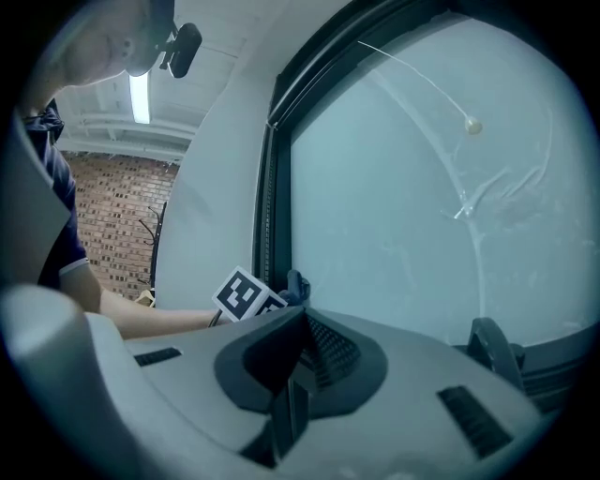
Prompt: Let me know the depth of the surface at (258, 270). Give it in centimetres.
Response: Roughly 36.8cm.

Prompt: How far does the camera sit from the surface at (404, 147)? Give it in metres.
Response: Roughly 0.180m.

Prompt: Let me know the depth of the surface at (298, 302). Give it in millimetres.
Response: Roughly 318mm.

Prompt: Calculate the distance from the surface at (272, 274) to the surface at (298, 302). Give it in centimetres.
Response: Roughly 9.7cm.

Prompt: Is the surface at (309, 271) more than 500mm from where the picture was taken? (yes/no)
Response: No.

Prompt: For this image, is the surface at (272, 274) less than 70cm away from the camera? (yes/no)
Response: Yes.

